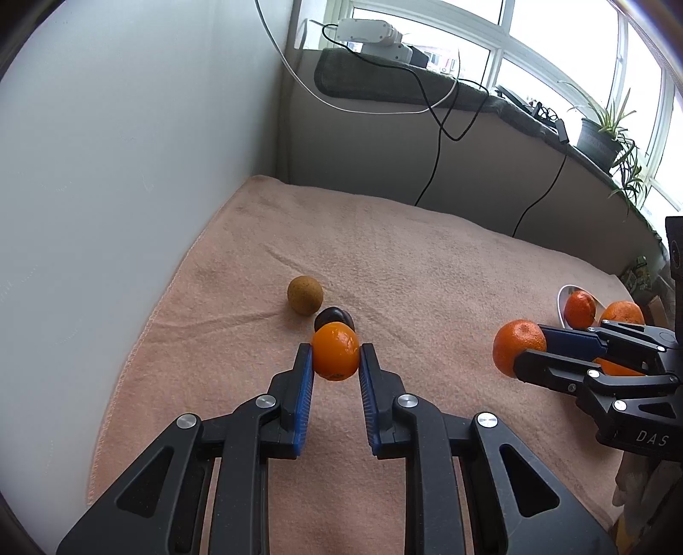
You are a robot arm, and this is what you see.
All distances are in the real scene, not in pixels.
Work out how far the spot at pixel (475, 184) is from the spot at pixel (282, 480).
About 500 mm.
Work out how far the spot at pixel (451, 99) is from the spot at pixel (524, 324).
About 377 mm.
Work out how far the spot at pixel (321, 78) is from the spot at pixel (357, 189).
About 209 mm.
